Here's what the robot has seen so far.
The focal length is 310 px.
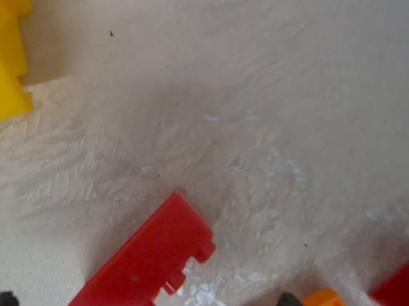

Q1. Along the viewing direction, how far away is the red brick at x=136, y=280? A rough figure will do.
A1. 5 inches

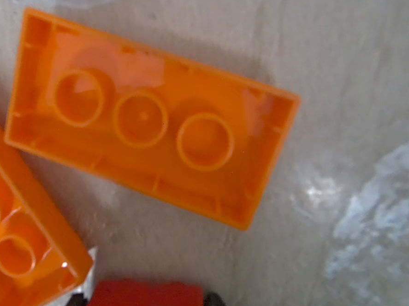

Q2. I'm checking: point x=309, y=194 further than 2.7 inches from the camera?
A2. Yep

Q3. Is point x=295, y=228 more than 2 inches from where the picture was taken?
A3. Yep

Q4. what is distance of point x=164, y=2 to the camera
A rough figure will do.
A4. 3 inches

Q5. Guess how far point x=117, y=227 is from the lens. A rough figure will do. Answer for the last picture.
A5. 4 inches

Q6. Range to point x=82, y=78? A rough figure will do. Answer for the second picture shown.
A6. 3 inches

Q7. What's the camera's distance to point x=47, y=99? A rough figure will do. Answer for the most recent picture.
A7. 3 inches

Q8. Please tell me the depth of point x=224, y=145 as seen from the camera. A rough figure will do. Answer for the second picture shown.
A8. 3 inches

